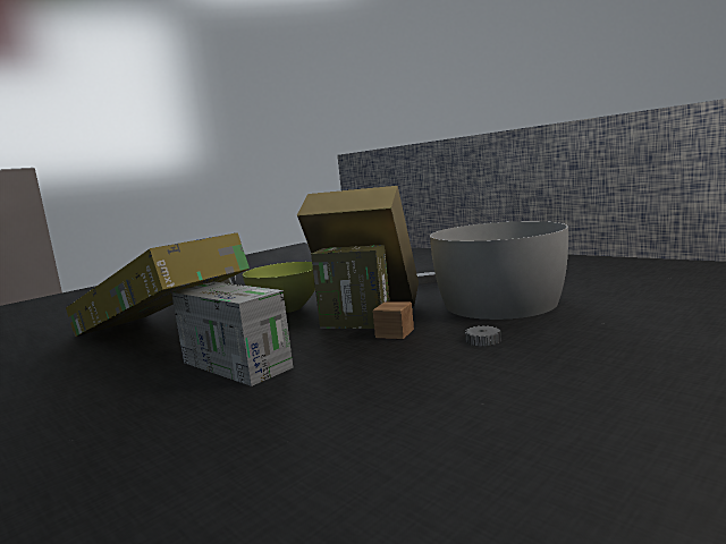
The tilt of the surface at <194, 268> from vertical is 17 degrees.
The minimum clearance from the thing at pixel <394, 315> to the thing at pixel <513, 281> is 5 cm.
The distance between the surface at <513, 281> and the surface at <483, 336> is 8 cm.
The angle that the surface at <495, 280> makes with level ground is 83 degrees.
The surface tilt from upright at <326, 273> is 0 degrees.
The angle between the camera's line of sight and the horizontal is 11 degrees.
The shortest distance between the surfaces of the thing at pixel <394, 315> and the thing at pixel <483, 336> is 5 cm.
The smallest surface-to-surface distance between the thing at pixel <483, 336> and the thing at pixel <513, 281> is 4 cm.
